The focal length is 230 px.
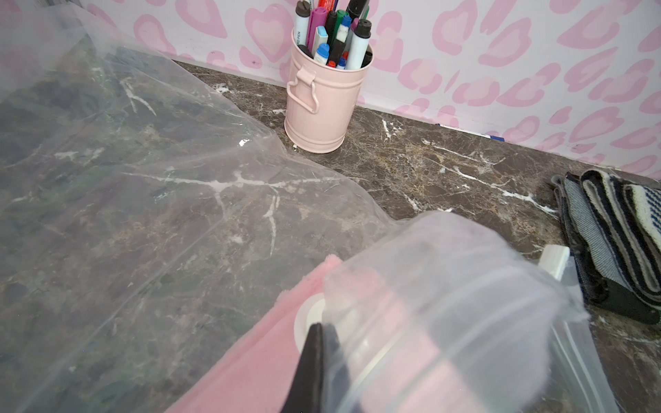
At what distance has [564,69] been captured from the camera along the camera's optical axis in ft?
1.191

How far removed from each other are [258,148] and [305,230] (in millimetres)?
126

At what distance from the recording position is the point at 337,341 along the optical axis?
14.0cm

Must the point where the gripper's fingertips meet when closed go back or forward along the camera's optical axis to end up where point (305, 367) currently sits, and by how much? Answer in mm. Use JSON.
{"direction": "back", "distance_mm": 25}

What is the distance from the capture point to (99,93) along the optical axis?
0.298 metres

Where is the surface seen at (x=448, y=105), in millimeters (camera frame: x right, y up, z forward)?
(229, 171, 422)

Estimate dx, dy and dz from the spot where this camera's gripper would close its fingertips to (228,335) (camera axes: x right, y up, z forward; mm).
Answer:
(-83, -56, 108)

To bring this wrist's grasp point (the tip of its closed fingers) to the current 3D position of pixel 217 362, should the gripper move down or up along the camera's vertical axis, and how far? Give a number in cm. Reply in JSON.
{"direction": "down", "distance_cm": 7.2}

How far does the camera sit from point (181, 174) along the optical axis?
26.7 centimetres

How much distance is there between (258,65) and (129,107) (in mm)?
195

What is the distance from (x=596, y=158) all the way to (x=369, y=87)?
525 mm

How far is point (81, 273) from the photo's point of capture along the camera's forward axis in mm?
203

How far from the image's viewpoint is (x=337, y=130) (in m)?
0.302

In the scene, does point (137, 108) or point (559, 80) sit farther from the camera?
point (559, 80)

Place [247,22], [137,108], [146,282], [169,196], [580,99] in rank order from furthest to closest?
[580,99] → [247,22] → [137,108] → [169,196] → [146,282]

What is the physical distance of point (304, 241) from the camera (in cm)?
25.9

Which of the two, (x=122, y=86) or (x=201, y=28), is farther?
(x=201, y=28)

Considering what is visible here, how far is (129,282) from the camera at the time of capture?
207 millimetres

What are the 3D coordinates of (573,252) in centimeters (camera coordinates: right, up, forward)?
(35.7, -6.2, 32.8)

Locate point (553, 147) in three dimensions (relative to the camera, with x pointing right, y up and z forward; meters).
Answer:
(0.478, 0.114, 0.477)

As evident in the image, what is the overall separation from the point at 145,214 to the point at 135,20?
30.8 centimetres

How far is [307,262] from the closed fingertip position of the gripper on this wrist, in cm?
15.4

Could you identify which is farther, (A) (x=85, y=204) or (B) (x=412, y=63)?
(B) (x=412, y=63)

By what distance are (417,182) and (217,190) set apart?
270 millimetres

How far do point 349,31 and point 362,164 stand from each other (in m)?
0.151

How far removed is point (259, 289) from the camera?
0.226 metres

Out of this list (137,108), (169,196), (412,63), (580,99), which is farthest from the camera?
(580,99)
